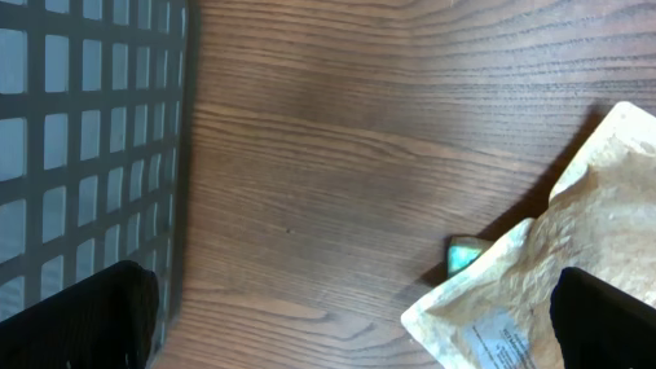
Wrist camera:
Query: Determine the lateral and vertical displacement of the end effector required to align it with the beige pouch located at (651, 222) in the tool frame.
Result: You'd move 17.1 cm right and 7.3 cm down.
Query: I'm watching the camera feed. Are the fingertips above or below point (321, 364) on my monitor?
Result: The fingertips appear above point (321, 364) in the picture.
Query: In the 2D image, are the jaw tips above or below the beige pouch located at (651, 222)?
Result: The jaw tips appear below the beige pouch located at (651, 222) in the 2D image.
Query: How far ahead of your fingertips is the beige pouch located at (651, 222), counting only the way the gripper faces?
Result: Estimated 12.0 cm.
